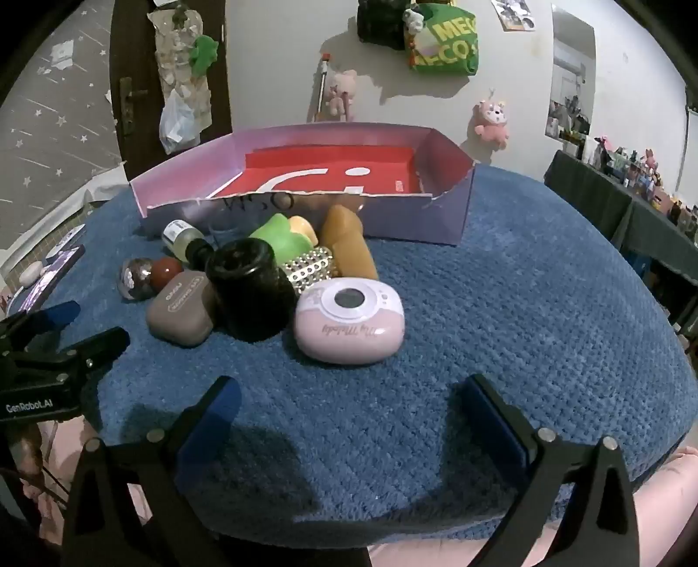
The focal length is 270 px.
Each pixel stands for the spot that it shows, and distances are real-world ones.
How far is point (320, 263) to point (408, 504)? Roughly is fine.
About 12 centimeters

How far is point (439, 241) to point (144, 309)? Roughly is fine.
About 23 centimeters

How far is point (518, 310) to point (266, 189)? Roughly is fine.
About 30 centimeters

Depth reading at point (144, 309)? Roughly is fine.
About 15 centimeters

I need to know which is nearer the camera, point (362, 147) or point (518, 310).
Point (518, 310)

In this image, which is closer: point (320, 263) or point (408, 504)?
Point (408, 504)

Is it point (439, 241) or point (266, 189) that's farther from the camera?
Point (266, 189)

